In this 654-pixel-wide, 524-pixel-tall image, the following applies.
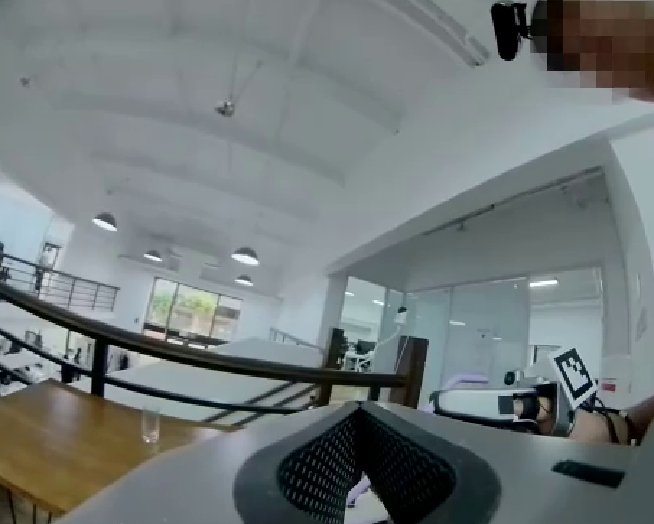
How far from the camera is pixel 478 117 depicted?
1214 millimetres

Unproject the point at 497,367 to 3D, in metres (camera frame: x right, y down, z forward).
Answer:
(2.219, 1.345, 2.120)

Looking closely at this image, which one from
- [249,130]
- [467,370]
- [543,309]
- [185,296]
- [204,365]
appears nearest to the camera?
[204,365]

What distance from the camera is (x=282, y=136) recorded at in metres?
3.149

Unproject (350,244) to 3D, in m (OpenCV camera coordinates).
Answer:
(0.284, -0.219, 2.720)

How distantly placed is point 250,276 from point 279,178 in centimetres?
400.7

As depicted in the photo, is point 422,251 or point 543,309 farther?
point 543,309

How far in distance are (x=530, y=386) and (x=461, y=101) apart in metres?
2.157

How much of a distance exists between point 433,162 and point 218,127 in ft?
10.790

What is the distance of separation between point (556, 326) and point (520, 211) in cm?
438.2

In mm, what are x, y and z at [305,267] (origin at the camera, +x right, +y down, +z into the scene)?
(-464, 120, 4687)

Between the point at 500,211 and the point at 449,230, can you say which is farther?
the point at 449,230

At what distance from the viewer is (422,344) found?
128.5 cm

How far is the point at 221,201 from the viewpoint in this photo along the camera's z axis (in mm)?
4989

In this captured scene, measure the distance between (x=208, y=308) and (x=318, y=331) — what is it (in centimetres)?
532.7

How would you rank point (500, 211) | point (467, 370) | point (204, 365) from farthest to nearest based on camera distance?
point (467, 370), point (500, 211), point (204, 365)

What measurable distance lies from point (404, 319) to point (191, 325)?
25.974 feet

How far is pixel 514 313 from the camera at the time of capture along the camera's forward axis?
86.14 inches

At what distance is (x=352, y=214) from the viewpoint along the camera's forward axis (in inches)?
115.15

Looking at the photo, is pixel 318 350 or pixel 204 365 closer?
pixel 204 365

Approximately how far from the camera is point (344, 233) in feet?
9.901

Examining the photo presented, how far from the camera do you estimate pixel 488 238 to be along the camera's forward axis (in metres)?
2.439

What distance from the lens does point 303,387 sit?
2398 millimetres
